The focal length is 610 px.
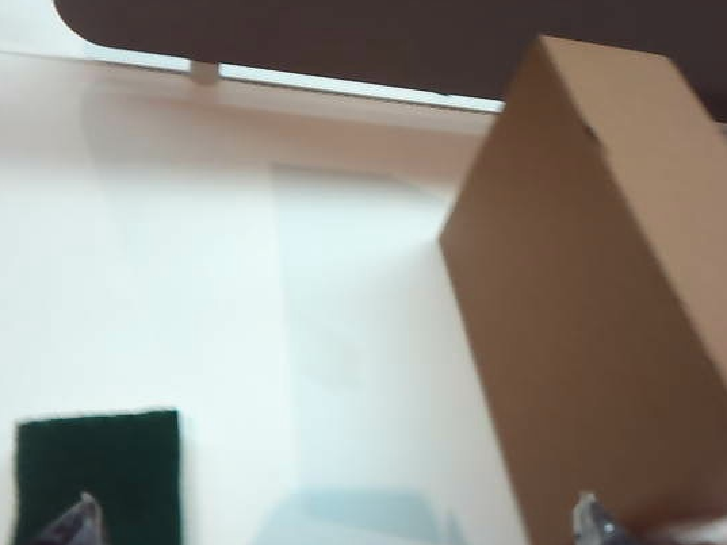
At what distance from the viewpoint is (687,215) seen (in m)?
0.27

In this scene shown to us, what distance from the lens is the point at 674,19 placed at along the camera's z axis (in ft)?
1.70

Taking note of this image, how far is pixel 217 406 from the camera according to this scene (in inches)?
13.56

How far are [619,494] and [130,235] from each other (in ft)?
1.04

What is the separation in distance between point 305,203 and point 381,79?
14.4cm

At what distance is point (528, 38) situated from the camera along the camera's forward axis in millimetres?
512

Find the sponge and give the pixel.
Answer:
(104,501)

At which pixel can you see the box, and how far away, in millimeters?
(631, 304), 262 millimeters

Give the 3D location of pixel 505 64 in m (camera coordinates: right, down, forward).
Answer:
(0.124, -0.181, 0.531)

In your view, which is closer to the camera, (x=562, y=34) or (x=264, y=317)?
(x=264, y=317)

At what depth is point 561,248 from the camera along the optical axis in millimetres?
313

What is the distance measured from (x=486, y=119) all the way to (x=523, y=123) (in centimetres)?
25.4

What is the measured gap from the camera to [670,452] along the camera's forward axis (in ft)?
0.78

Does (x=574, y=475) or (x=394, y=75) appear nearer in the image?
(x=574, y=475)

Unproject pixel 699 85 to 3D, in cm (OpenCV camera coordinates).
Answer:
(32.9, -18.3, 59.0)

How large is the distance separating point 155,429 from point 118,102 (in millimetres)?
276

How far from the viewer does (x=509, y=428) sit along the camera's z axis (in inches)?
14.16

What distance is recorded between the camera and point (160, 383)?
1.130 ft

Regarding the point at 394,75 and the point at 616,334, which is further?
the point at 394,75
